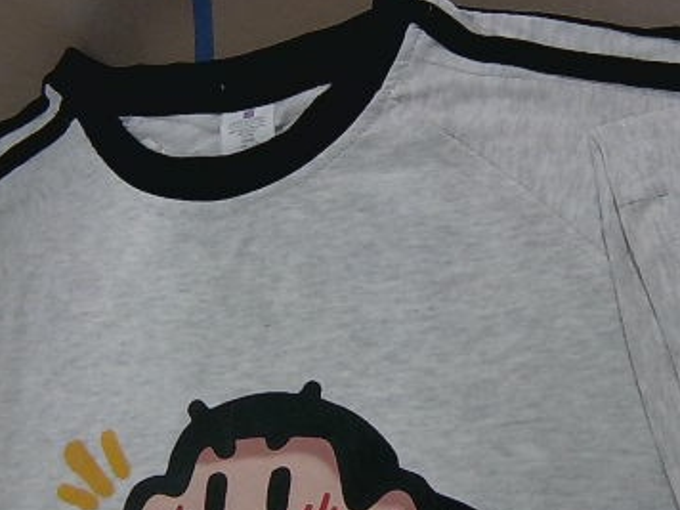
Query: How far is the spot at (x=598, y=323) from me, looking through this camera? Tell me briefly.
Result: 323 millimeters, roughly.
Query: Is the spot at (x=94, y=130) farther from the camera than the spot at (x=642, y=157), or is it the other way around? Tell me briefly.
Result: the spot at (x=94, y=130)
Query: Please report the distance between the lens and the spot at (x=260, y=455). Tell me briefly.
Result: The camera is 361 millimeters from the spot at (x=260, y=455).
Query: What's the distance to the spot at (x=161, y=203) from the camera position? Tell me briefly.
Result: I'd estimate 414 millimeters.
